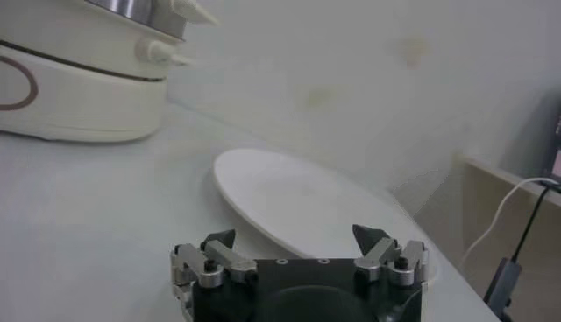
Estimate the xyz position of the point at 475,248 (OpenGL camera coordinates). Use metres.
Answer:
(0.422, -0.179, -0.625)

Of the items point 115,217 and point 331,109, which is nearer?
point 115,217

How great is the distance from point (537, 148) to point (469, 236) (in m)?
0.271

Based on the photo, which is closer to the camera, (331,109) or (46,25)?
(46,25)

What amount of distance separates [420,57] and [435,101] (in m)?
0.108

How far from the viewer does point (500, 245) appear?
0.555 m

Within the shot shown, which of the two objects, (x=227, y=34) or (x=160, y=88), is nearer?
(x=160, y=88)

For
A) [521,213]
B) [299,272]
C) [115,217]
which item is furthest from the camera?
[521,213]

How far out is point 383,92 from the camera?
0.677 m

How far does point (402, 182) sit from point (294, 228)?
498 mm

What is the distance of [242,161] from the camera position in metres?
0.432

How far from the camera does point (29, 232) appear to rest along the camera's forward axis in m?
0.196

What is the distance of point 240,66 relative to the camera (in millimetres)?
673

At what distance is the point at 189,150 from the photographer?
0.455 m

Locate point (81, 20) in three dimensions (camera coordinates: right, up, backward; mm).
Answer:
(-187, 136, -266)

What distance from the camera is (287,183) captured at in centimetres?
46.7

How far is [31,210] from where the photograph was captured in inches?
8.44

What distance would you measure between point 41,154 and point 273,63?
49.6 centimetres

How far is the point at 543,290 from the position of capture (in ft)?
1.637

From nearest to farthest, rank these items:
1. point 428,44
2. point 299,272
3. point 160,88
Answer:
point 299,272 < point 160,88 < point 428,44

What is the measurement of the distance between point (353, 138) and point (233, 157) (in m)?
0.380

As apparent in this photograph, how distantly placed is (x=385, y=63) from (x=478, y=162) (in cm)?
32.2

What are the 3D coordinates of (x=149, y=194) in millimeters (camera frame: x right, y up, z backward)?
(-137, -29, -295)
